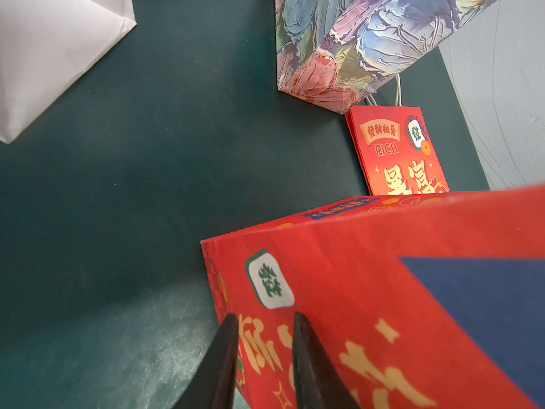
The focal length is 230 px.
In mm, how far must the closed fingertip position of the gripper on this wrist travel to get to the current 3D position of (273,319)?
15

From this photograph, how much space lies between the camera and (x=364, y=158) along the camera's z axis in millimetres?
315

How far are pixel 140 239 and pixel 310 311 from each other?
142 millimetres

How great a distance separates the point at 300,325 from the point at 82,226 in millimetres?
160

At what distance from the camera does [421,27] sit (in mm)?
206

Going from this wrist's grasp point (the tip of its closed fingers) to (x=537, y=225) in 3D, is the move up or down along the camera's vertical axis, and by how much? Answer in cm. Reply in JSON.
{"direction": "up", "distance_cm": 4.4}

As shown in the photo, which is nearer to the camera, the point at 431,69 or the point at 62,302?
the point at 62,302

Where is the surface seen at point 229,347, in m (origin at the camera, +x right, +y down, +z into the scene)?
(-0.014, 0.044, 0.077)

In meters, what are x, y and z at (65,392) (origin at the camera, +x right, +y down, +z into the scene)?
(-0.125, 0.106, 0.137)

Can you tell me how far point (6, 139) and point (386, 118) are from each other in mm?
420

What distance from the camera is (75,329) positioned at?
144mm

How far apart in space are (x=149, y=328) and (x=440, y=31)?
0.34 metres

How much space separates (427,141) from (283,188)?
1.074ft

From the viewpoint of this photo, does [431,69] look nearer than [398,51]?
No

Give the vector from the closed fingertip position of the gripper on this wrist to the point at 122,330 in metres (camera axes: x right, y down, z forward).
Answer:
(-0.100, 0.033, 0.060)

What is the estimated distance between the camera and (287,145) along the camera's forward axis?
262mm

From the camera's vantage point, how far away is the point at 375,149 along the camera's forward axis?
333mm

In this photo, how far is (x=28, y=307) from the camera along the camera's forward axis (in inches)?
5.32

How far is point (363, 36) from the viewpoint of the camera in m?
0.21

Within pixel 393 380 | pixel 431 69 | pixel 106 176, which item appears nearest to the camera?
pixel 393 380

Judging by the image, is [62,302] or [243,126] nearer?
[62,302]

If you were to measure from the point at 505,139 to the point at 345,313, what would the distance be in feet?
2.40

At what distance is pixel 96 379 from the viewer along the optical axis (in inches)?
5.74

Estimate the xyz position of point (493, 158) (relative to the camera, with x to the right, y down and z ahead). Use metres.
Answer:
(0.543, -0.106, 0.576)

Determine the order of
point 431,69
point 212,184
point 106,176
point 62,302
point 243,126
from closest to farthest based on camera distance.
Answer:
point 62,302 → point 106,176 → point 212,184 → point 243,126 → point 431,69

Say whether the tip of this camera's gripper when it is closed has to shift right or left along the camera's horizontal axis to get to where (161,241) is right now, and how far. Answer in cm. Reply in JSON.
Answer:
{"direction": "left", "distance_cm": 8.5}

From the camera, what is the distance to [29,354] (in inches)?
5.21
